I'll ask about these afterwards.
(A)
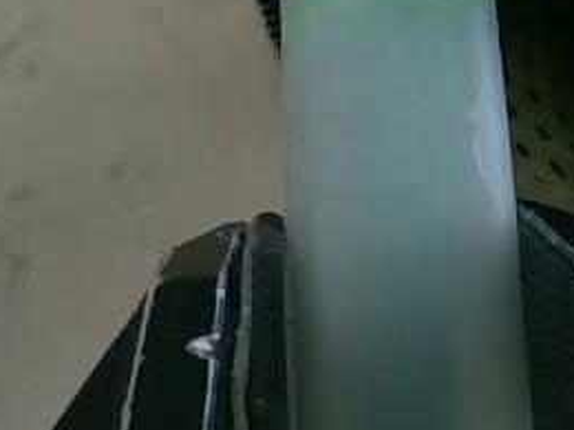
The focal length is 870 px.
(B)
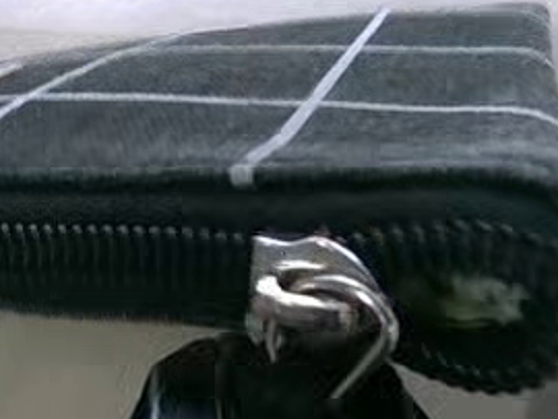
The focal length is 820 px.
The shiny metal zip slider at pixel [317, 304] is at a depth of 68 mm.
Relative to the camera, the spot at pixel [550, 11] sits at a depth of 175 mm.
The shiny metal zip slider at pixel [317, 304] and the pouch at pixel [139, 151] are 27 mm apart.
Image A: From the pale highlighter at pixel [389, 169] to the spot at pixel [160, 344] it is 31 mm.
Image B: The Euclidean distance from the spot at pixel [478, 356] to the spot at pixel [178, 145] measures 36 mm.
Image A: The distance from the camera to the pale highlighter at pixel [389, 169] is 88 mm.
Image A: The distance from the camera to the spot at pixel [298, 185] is 90 mm.
